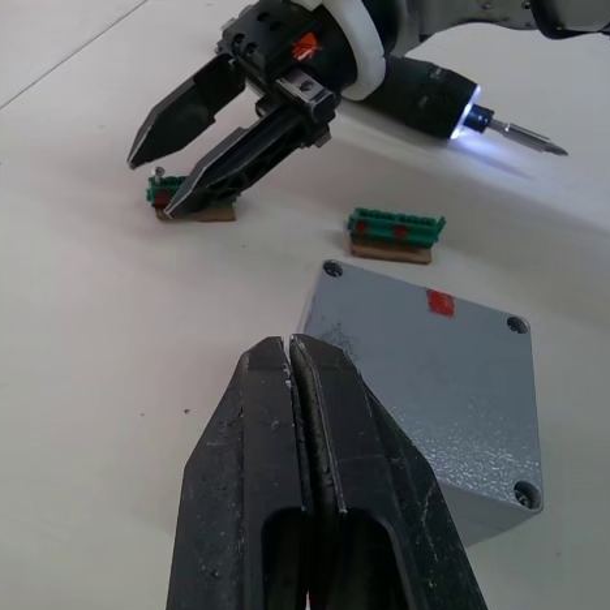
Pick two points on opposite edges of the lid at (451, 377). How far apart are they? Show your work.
Physical size ≈ 8.8 cm
Opposite edges: (368, 270), (543, 495)
Size in pixels = sqrt((543 - 368)^2 + (495 - 270)^2) = 285 px
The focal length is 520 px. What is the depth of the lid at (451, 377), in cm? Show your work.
Distance = focal length * physical size / size in pixels = 520 * 8.8 / 285 = 16.1 cm
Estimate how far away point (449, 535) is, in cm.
5.8
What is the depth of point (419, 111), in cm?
32.5
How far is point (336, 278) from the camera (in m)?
0.182
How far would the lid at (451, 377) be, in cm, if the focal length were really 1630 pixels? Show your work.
Distance = focal length * physical size / size in pixels = 1630 * 8.8 / 285 = 50.3 cm
